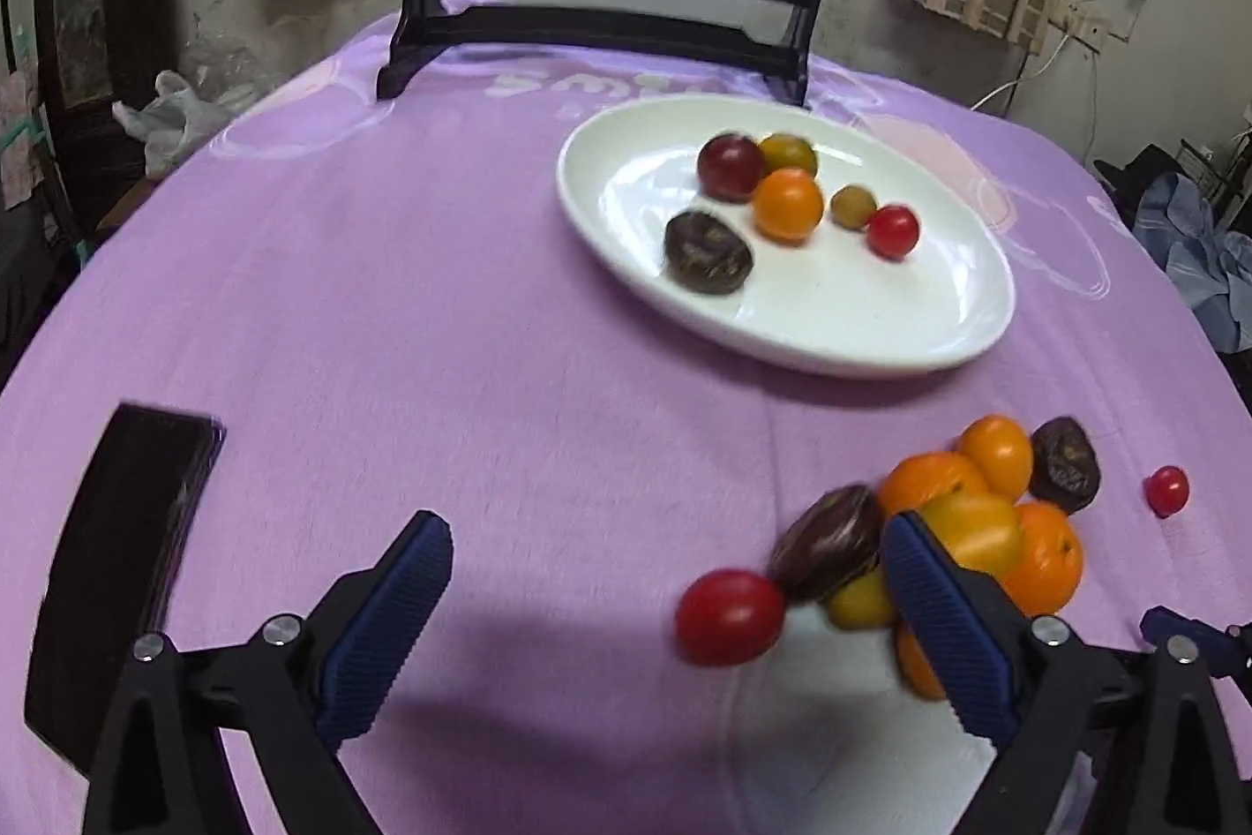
Where is the white oval ceramic plate at (928, 326) relative to the dark red tomato at (730, 166) in the image, left or right?
[1] right [2] left
1
Direction in the image for moving the dark red tomato at (730, 166) to the white oval ceramic plate at (928, 326)? Pick up or down.
[1] down [2] up
1
From the greenish-yellow tomato at (790, 152), which vertical direction in the image leads to the white oval ceramic plate at (928, 326)? Pick up or down.
[1] down [2] up
1
If the robot picked up the white oval ceramic plate at (928, 326), which horizontal direction would it need to carry it to reach the dark wrinkled purple fruit at (706, 252)?
[1] left [2] right
1
